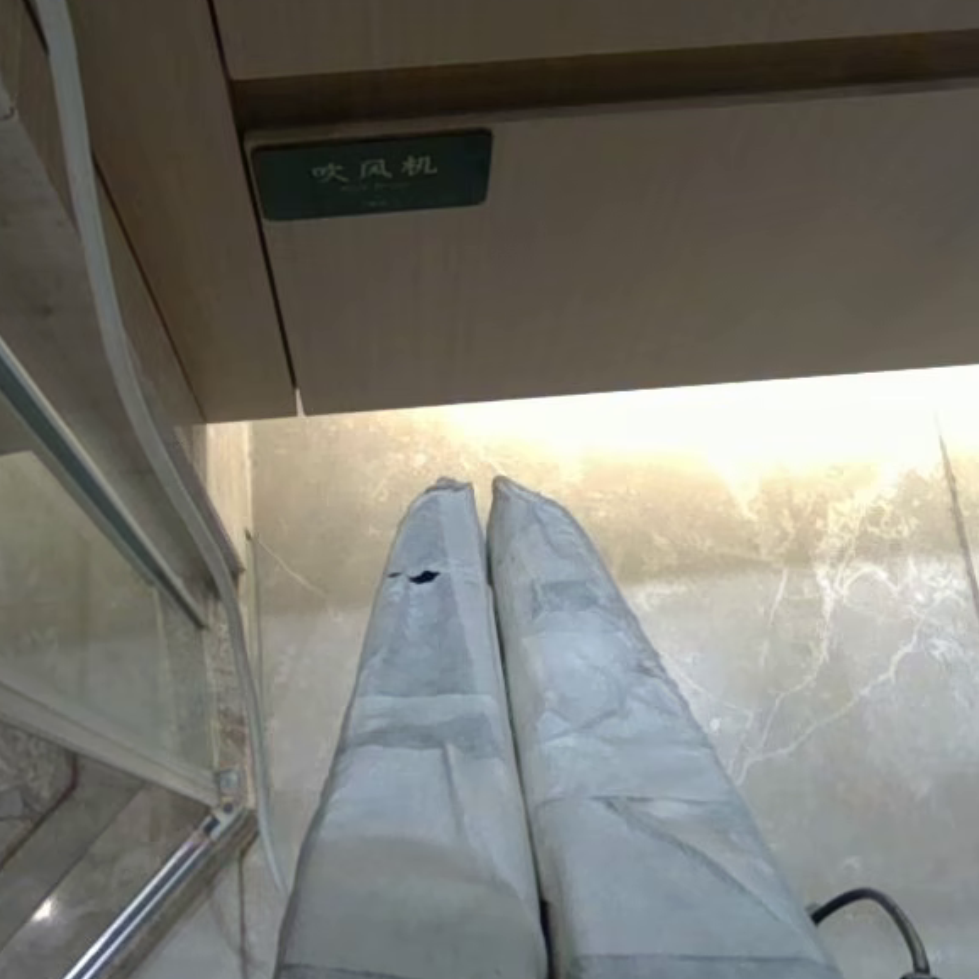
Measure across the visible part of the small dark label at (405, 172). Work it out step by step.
Actual size ≈ 9.9 cm
Edge pixels: (255, 185), (490, 165)
Size in pixels = √((490 - 255)² + (185 - 165)²) = 236 px
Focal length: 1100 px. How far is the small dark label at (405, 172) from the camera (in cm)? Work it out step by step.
Depth = focal length × actual size / size in pixels = 1100 × 9.9 / 236 = 46.1 cm
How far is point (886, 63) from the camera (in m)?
0.422
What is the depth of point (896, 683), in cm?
86.9
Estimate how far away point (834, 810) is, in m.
0.844
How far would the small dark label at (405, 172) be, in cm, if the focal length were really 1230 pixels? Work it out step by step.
Depth = focal length × actual size / size in pixels = 1230 × 9.9 / 236 = 51.6 cm
